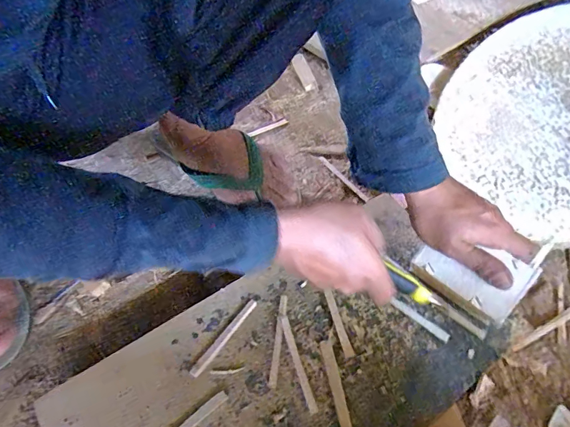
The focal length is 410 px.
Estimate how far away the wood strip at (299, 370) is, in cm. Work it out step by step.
Edges: (282, 315), (314, 414)
Physical size ≈ 9.9 cm
Size in pixels = √((314 - 282)² + (414 - 315)²) = 104 px
Distance = focal length · physical size / size in pixels = 410 · 9.9 / 104 = 39.0 cm
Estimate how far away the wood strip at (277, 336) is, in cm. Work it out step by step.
Edges: (284, 295), (271, 388)
Physical size ≈ 9.2 cm
Size in pixels = √((284 - 271)² + (388 - 295)²) = 94 px
Distance = focal length · physical size / size in pixels = 410 · 9.2 / 94 = 40.1 cm
